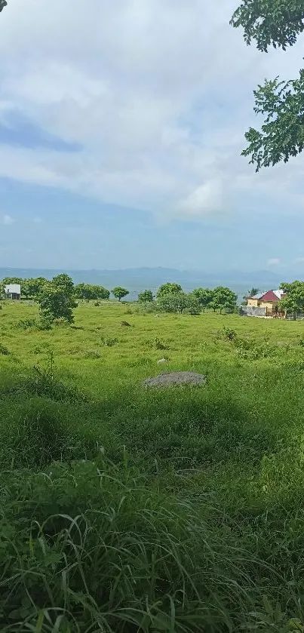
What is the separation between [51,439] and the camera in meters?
5.70

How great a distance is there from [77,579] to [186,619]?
0.54 metres

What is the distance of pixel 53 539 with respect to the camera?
100 inches

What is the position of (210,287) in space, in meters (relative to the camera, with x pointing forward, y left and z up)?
(51.94, -6.17, 3.12)

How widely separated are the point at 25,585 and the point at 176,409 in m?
5.24

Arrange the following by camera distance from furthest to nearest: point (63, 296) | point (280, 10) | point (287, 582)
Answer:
point (63, 296)
point (280, 10)
point (287, 582)

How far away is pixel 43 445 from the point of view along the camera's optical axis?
5.54m

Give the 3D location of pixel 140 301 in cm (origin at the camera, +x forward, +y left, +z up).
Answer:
(4738, 110, 146)

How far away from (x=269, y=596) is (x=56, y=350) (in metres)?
15.3

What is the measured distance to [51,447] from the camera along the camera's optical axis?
5570mm

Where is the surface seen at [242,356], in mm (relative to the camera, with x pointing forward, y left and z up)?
(15133, -2802, -1237)

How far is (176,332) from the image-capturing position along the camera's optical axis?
22188 millimetres

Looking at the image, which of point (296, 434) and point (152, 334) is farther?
point (152, 334)

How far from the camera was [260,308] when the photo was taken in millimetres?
50406

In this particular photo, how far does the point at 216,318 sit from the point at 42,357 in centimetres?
2068

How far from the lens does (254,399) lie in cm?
809

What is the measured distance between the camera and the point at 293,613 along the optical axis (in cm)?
272

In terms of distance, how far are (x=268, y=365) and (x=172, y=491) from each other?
29.1 feet

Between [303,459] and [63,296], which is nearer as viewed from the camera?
[303,459]

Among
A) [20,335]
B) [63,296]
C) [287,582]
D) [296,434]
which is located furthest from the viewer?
[63,296]

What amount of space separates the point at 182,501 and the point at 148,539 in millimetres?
653

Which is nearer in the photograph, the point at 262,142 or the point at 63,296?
the point at 262,142

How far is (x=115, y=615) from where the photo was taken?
2076mm
